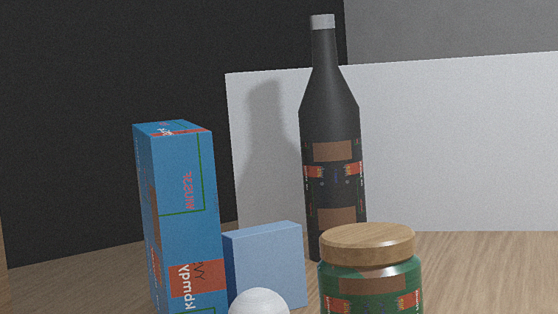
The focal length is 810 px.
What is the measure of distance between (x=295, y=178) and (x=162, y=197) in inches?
17.22

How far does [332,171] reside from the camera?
0.972 meters

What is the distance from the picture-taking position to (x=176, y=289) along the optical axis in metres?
0.757

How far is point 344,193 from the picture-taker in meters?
0.977

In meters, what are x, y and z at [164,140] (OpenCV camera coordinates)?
(-0.104, -0.015, 0.738)

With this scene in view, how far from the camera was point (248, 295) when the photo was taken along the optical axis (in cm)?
71.5

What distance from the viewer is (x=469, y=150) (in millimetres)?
1076

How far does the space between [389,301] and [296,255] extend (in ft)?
1.134

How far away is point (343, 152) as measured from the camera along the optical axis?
0.971 meters

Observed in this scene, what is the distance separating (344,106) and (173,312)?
1.124 ft

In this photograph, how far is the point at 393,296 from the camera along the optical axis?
48.7 cm

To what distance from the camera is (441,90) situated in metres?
1.076

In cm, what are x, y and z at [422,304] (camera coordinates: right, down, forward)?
(9.1, 9.3, 50.9)

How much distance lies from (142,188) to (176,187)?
5.01 inches

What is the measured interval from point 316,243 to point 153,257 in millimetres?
238

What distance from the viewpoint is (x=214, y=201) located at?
2.485 ft

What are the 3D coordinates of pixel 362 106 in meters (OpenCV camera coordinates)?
(0.114, -0.070, 1.113)
